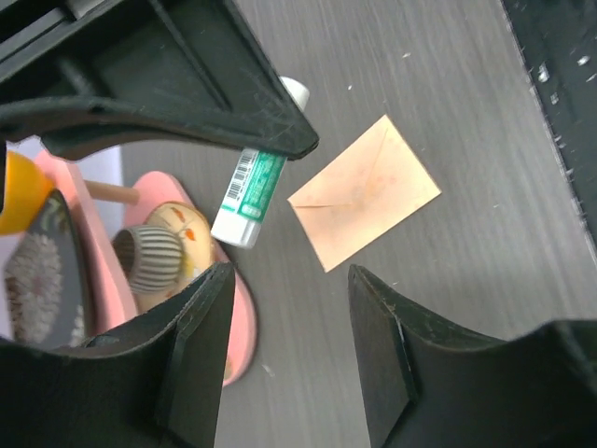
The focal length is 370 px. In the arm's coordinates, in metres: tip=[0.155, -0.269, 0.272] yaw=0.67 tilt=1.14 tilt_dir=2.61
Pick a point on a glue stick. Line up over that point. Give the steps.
Glue stick: pixel (241, 214)
Spot straight below the gripper: (458, 273)
Gap right in the image: about -0.015 m
Gap up in the image: about 0.022 m
Image right, in the arm's axes = (cos(yaw), sin(yaw)) = (cos(0.67), sin(0.67)) = (0.784, 0.621)
Image up, in the arm's axes = (-sin(yaw), cos(yaw)) = (-0.621, 0.784)
Move = gap right * image right + gap up * image up = -0.015 * (0.784, 0.621) + 0.022 * (-0.621, 0.784) = (-0.025, 0.008) m
Target = tip + move = (0.155, -0.269) + (-0.025, 0.008) = (0.130, -0.261) m
Length of the move = sqrt((-0.025)^2 + 0.008^2) = 0.026 m
Lined up to begin with (within 0.02 m)? 0.026 >= 0.02, so no
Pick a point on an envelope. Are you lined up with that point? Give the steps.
Envelope: pixel (376, 184)
Spot straight below the gripper: (458, 273)
Gap right in the image: about -0.081 m
Gap up in the image: about 0.099 m
Image right, in the arm's axes = (cos(yaw), sin(yaw)) = (cos(0.67), sin(0.67)) = (0.784, 0.621)
Image up, in the arm's axes = (-sin(yaw), cos(yaw)) = (-0.621, 0.784)
Move = gap right * image right + gap up * image up = -0.081 * (0.784, 0.621) + 0.099 * (-0.621, 0.784) = (-0.125, 0.027) m
Target = tip + move = (0.155, -0.269) + (-0.125, 0.027) = (0.030, -0.242) m
Length of the move = sqrt((-0.125)^2 + 0.027^2) = 0.128 m
Lined up (within 0.02 m)? 0.128 >= 0.02, so no
